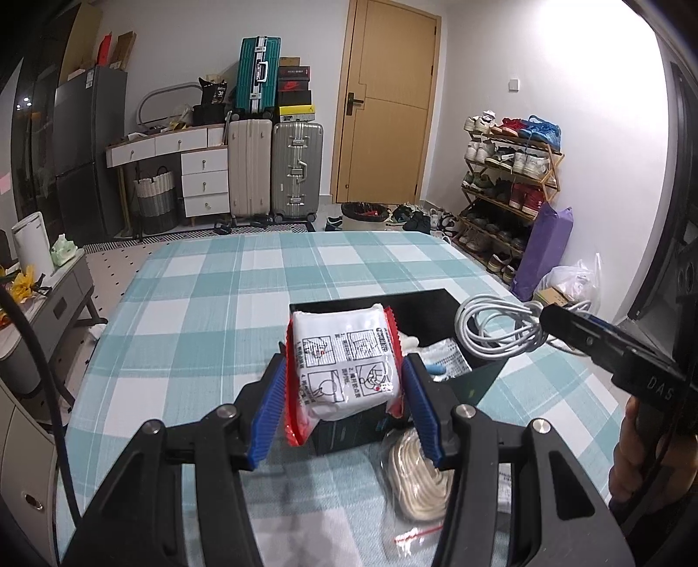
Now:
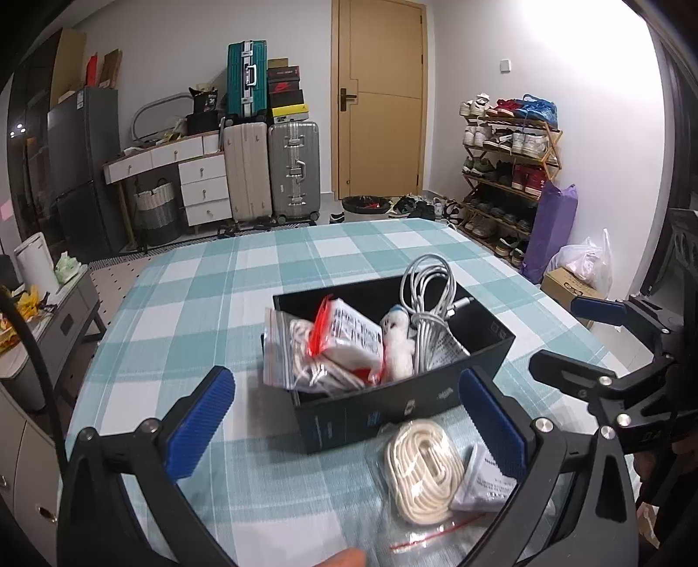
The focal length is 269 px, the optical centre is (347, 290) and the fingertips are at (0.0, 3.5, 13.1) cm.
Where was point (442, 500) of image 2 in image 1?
[439, 499]
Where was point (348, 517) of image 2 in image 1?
[355, 512]
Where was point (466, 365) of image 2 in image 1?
[469, 380]
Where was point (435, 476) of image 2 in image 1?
[434, 477]
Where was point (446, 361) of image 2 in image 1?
[451, 375]
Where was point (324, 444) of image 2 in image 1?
[335, 446]
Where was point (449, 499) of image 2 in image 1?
[445, 498]
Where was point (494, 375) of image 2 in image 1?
[488, 389]
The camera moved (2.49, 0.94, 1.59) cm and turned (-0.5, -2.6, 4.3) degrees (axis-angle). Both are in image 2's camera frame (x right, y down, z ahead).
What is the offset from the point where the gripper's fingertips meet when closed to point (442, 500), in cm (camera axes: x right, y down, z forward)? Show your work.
Same point in image 1: (439, 499)
Lens distortion: too large to triangulate
Estimated depth: about 13.1 cm
Right of the camera: about 6.4 cm
Down from the camera: about 14.2 cm
From the fingertips = (right, down, depth) - fingertips = (6.4, 14.2, 13.1) - (0.0, 3.5, 13.1) = (6.4, 10.7, 0.0) cm
Is that point where the fingertips would close? no
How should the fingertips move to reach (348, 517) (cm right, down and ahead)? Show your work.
Same point in image 1: (355, 512)
Lens distortion: too large to triangulate
Estimated depth: about 13.6 cm
Right of the camera: about 0.1 cm
Down from the camera: about 15.7 cm
From the fingertips = (right, down, depth) - fingertips = (0.1, 15.7, 13.6) - (0.0, 3.5, 13.1) = (0.1, 12.2, 0.5) cm
Is that point where the fingertips would close? no
